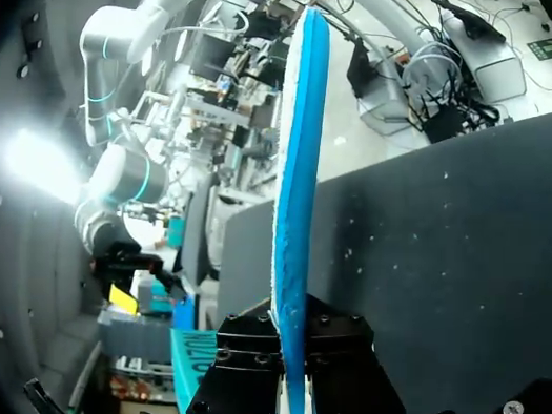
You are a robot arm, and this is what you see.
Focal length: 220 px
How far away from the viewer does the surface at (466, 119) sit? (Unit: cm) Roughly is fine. 58 centimeters, roughly.
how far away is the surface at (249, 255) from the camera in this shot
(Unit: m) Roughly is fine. Close to 0.51 meters.
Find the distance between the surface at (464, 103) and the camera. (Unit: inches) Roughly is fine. About 23 inches from the camera.
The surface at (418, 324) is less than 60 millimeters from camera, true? No.
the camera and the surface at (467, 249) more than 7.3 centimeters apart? Yes.
